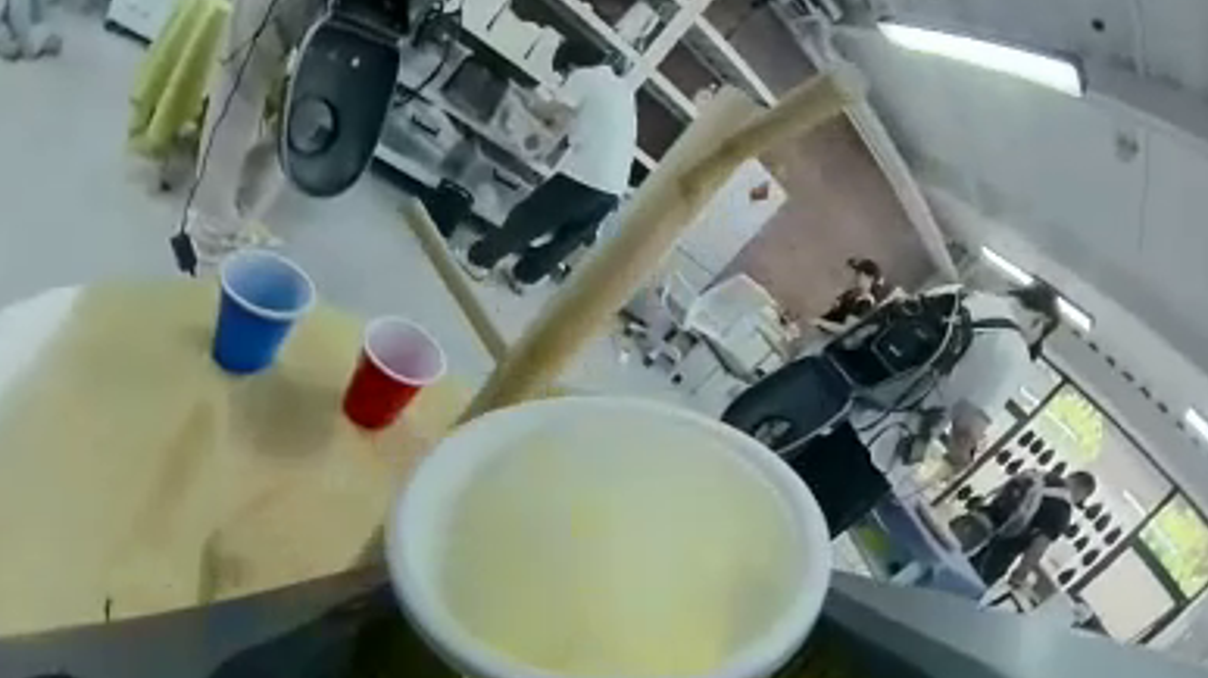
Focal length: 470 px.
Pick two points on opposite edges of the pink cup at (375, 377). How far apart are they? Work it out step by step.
Real size ≈ 9.4 cm
Edge pixels: (344, 409), (422, 332)
Size in pixels = √((422 − 344)² + (409 − 332)²) = 110 px
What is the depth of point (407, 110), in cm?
240.3
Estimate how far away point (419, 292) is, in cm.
206.5
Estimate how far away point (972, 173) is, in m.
3.586
